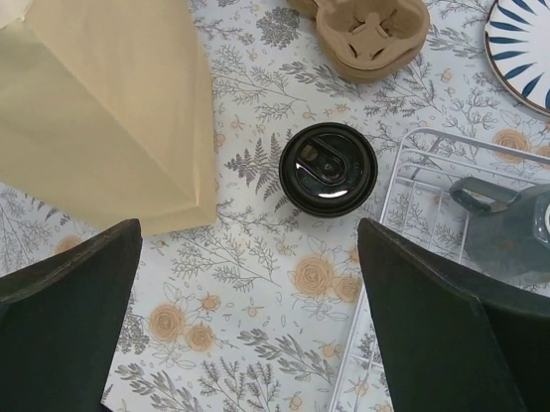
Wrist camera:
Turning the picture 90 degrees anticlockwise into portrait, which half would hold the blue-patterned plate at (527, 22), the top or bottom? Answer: top
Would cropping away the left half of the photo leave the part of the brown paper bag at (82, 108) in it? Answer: no
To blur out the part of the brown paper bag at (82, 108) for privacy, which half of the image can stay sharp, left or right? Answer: right
